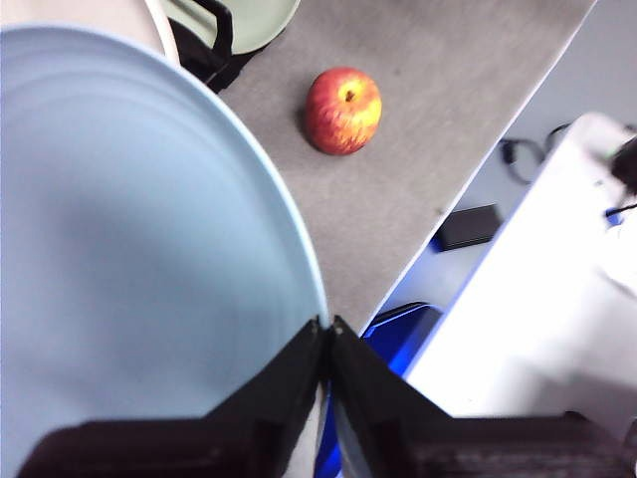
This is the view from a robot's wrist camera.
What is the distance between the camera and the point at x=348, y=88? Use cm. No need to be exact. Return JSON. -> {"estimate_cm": 40}
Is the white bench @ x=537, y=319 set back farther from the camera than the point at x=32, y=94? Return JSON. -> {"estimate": true}
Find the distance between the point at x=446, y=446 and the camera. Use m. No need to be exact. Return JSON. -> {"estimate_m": 0.05}
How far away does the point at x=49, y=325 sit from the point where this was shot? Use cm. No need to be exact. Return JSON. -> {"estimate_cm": 18}
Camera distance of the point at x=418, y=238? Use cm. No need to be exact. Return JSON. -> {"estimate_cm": 42}
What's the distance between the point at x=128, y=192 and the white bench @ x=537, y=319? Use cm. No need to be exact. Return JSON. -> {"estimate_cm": 38}
